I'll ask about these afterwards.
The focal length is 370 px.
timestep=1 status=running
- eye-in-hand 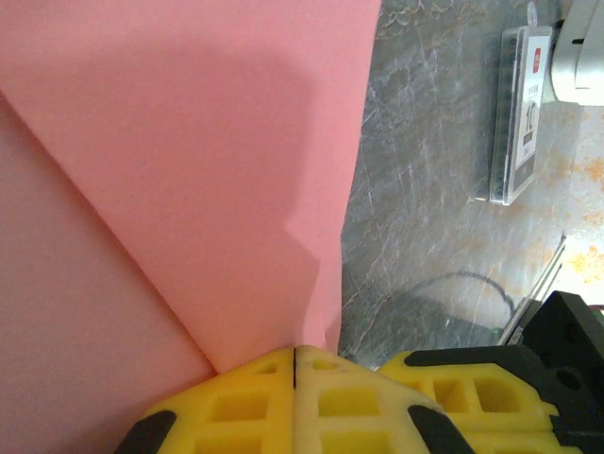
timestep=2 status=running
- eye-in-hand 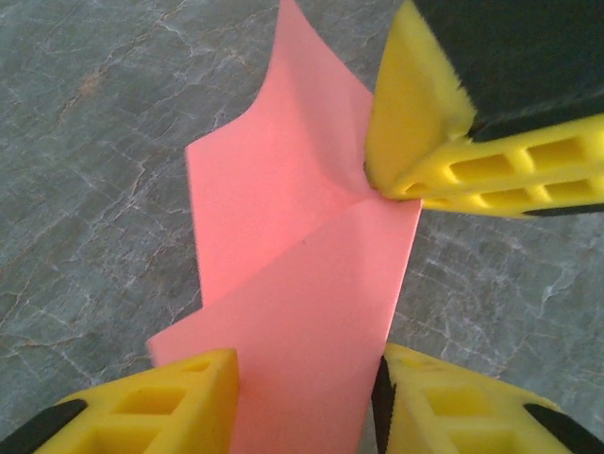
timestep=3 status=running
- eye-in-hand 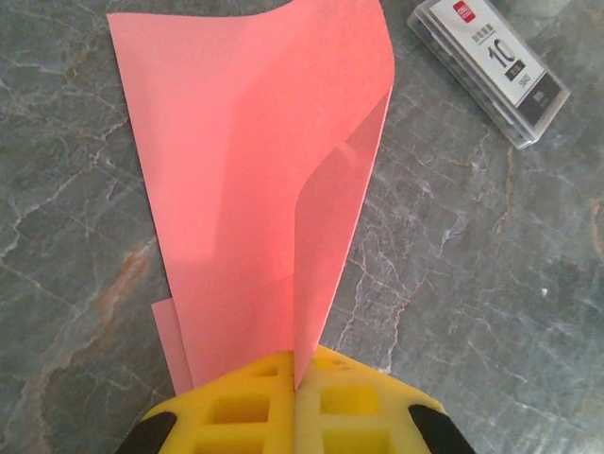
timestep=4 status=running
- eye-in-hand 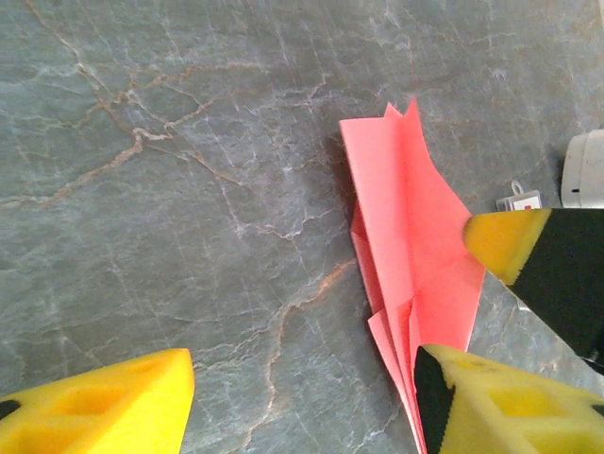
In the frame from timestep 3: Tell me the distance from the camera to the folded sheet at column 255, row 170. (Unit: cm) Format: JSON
{"estimate_cm": 12.8}
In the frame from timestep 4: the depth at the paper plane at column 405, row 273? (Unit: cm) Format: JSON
{"estimate_cm": 20.4}
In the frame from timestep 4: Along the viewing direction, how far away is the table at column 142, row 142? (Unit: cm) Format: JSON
{"estimate_cm": 14.0}
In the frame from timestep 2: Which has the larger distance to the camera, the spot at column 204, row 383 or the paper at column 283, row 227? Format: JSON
{"estimate": "paper at column 283, row 227"}
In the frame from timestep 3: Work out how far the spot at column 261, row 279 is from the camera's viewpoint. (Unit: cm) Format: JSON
{"estimate_cm": 11.8}
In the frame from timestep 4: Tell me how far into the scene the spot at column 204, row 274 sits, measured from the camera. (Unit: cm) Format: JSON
{"estimate_cm": 14.8}
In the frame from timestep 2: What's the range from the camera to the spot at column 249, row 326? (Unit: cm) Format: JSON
{"estimate_cm": 14.4}
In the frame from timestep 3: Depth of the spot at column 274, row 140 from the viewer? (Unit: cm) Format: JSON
{"estimate_cm": 13.5}
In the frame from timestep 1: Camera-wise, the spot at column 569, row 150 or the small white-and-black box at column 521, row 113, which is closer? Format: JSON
{"estimate": "small white-and-black box at column 521, row 113"}
